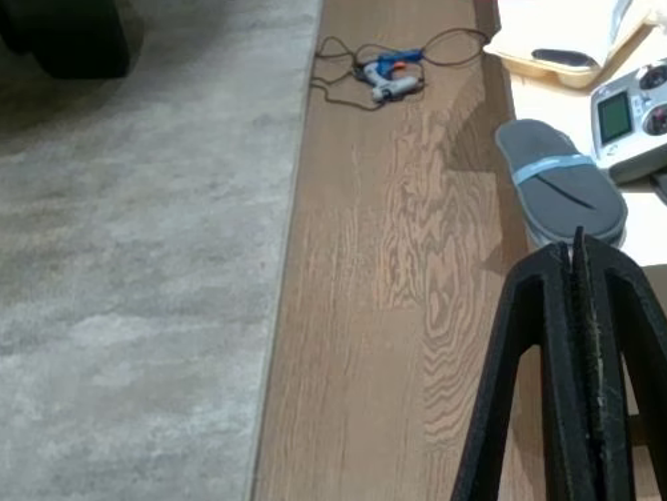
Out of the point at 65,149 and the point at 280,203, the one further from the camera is the point at 65,149.
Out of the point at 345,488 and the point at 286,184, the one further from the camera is the point at 286,184.
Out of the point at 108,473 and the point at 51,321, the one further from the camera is the point at 51,321.
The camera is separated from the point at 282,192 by 6.1 feet.
